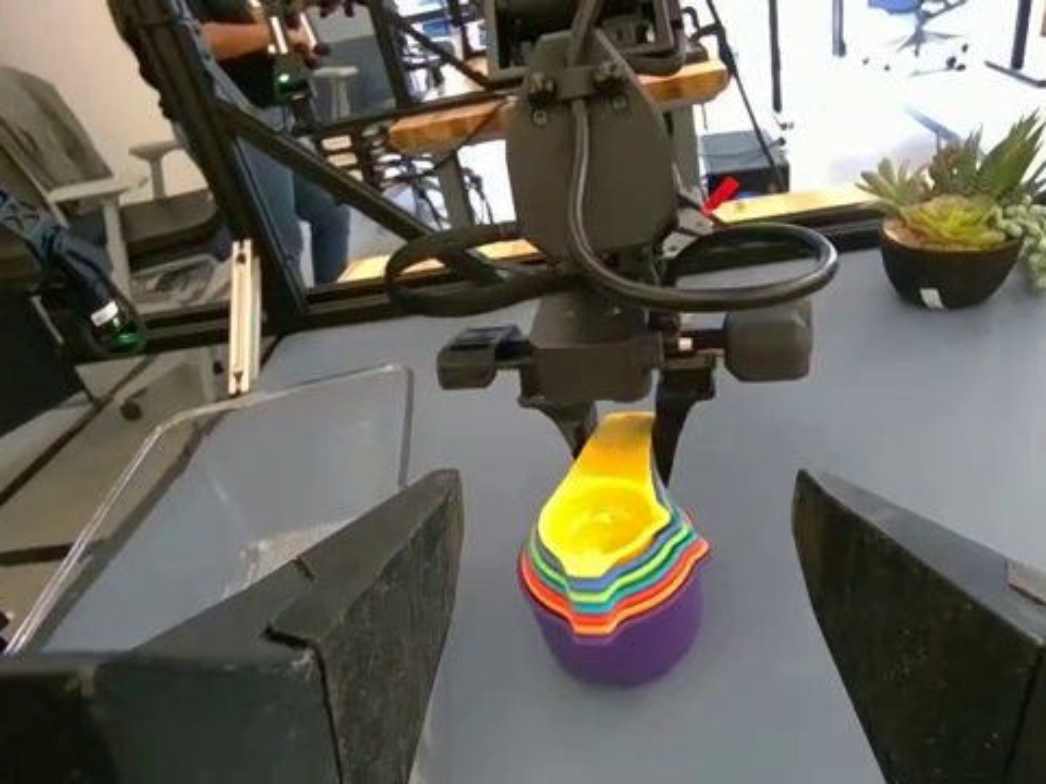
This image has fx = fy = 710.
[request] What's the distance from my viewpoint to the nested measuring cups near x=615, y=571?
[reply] The nested measuring cups near x=615, y=571 sits about 29.6 centimeters away.
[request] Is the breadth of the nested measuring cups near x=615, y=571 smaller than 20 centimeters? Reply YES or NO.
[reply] YES
